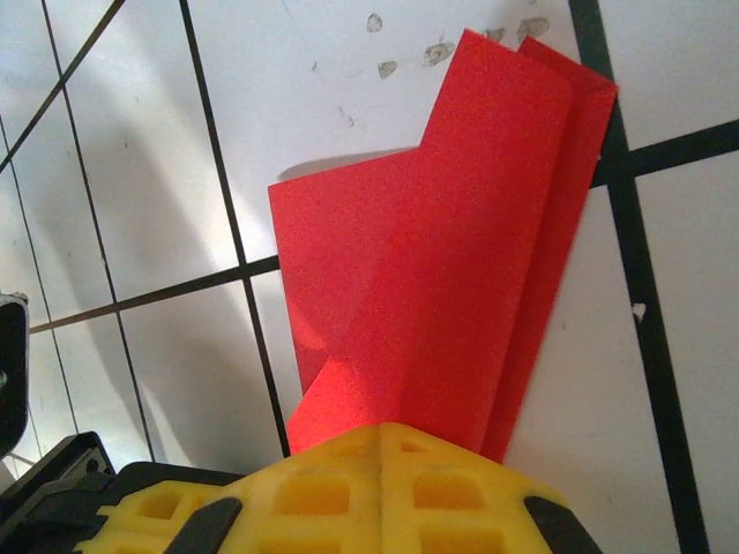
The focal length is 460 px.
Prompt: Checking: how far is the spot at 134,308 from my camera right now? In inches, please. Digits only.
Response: 7.4

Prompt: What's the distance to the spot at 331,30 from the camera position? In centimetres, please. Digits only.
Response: 9.9

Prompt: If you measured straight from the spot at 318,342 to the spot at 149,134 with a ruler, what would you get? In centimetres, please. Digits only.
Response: 9.9

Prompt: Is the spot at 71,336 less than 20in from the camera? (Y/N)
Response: Y

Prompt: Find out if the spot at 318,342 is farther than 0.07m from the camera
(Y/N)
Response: Y

